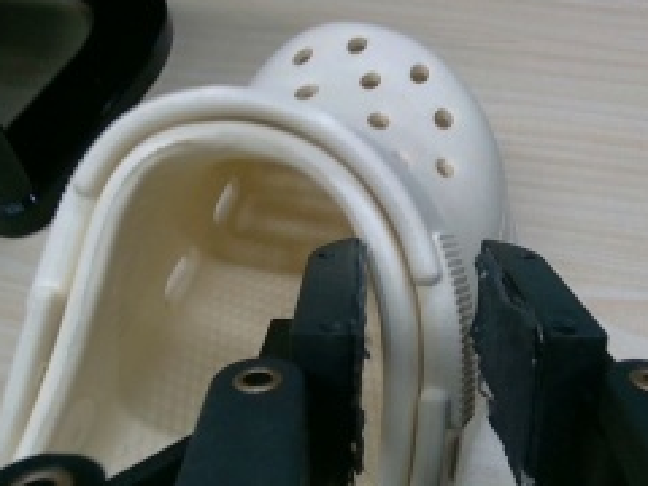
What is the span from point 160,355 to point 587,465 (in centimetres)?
13.3

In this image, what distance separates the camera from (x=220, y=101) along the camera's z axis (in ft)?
0.36

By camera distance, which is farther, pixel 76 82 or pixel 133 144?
pixel 76 82

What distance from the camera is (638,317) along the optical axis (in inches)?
7.86

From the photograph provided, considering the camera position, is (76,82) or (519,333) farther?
(76,82)

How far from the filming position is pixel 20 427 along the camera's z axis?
0.13m

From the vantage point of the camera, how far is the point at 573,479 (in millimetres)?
76

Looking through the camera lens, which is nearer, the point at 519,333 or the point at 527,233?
the point at 519,333

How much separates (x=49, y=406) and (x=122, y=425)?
44 mm

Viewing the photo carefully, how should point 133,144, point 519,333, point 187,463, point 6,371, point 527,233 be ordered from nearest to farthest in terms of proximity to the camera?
point 187,463, point 519,333, point 133,144, point 6,371, point 527,233

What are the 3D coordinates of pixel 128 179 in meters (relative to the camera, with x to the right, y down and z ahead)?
(-0.039, -0.013, 0.123)

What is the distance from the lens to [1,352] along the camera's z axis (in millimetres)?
205

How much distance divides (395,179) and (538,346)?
0.135ft

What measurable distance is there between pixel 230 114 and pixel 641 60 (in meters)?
0.28

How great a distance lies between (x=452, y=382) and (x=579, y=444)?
23mm

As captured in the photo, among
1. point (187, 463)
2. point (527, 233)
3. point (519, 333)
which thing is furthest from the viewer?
point (527, 233)

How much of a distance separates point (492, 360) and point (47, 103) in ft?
0.83

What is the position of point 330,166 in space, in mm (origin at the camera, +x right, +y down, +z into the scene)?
(1, -14, 108)

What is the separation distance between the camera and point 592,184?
0.798ft

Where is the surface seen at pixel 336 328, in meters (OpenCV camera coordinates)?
(0.002, 0.011, 0.077)

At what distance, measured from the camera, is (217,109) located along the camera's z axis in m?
0.11

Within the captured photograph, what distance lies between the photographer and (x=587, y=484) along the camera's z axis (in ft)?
0.25

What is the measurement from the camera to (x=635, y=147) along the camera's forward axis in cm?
25.8
